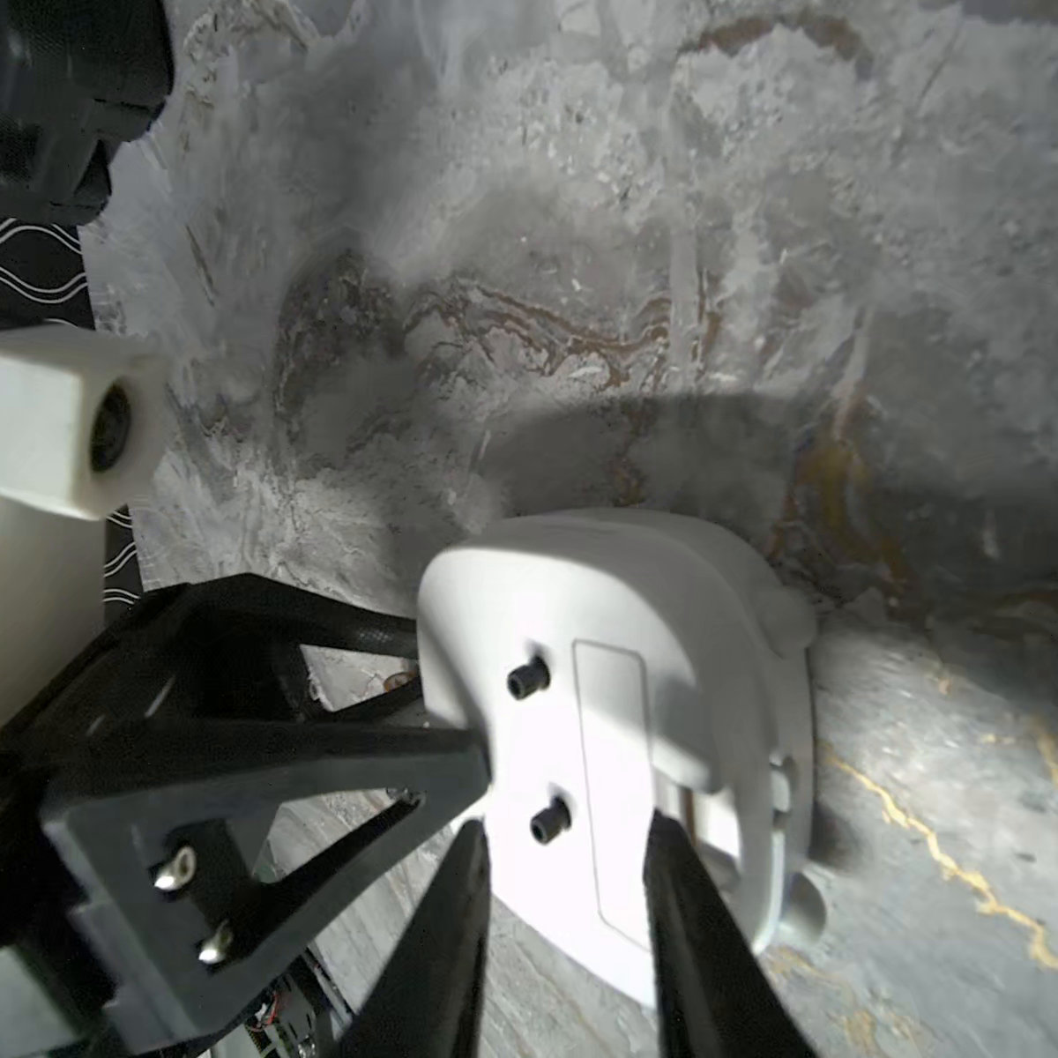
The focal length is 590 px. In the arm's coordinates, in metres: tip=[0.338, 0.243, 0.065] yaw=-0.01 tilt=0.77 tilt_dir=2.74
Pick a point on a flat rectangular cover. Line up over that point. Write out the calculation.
Flat rectangular cover: pixel (609, 733)
Going straight down, the gripper lands at: (640, 802)
Offset right in the picture ~ -0.007 m
Offset up in the picture ~ 0.011 m
Picture right, in the arm's axes = (cos(yaw), sin(yaw)) = (cos(-0.01), sin(-0.01)) = (1.000, -0.010)
Picture up, in the arm's axes = (-sin(yaw), cos(yaw)) = (0.010, 1.000)
Move = offset right * picture right + offset up * picture up = -0.007 * (1.000, -0.010) + 0.011 * (0.010, 1.000) = (-0.007, 0.011) m
New position = tip + move = (0.338, 0.243) + (-0.007, 0.011) = (0.331, 0.254) m
Distance to move = sqrt((-0.007)**2 + 0.011**2) = 0.013 m
Lined up already (within 0.02 m)? 0.013 < 0.02, so yes
